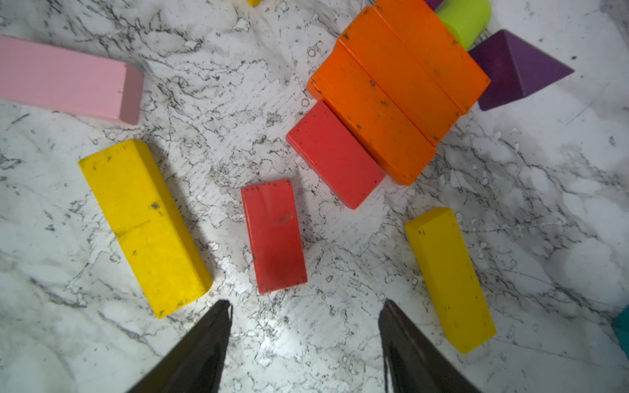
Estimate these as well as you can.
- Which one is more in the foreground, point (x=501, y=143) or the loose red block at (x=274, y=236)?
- The loose red block at (x=274, y=236)
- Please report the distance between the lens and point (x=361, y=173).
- 137 millimetres
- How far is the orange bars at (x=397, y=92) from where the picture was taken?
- 139 millimetres
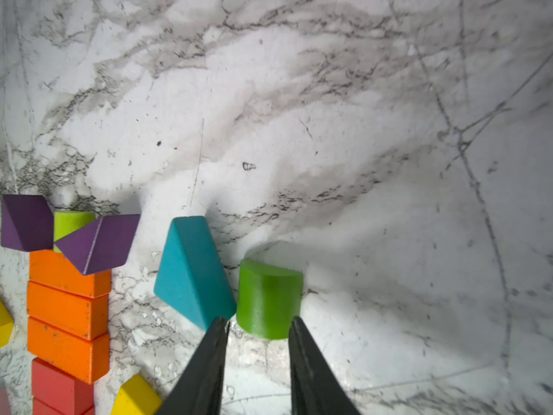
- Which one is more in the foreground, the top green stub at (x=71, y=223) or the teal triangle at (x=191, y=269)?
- The teal triangle
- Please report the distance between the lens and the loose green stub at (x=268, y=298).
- 116 millimetres
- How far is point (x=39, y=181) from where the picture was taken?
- 209 millimetres
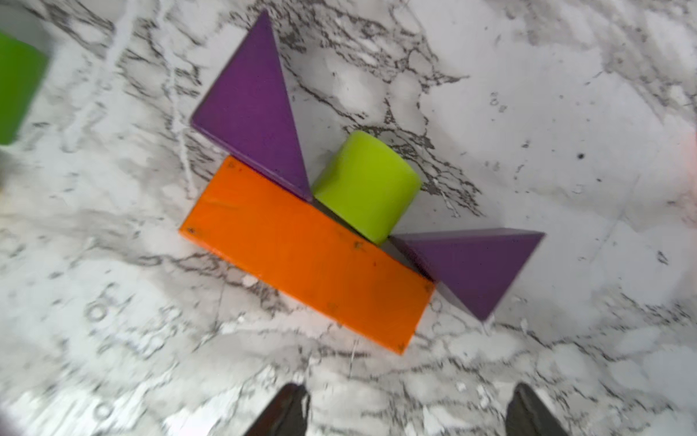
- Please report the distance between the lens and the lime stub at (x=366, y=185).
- 143 millimetres
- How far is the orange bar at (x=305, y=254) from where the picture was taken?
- 143 millimetres
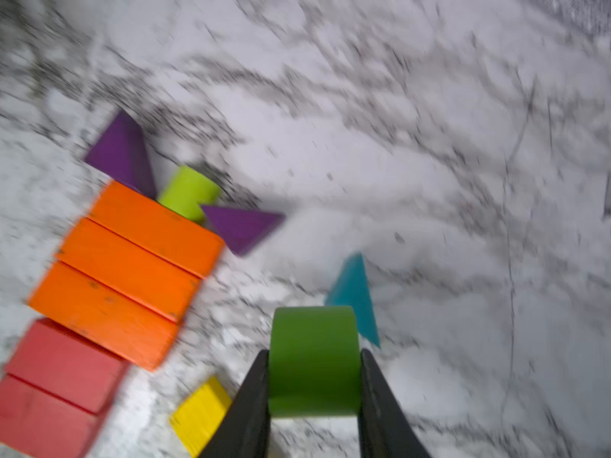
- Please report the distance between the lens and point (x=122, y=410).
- 174 millimetres
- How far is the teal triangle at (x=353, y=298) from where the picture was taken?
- 165 millimetres
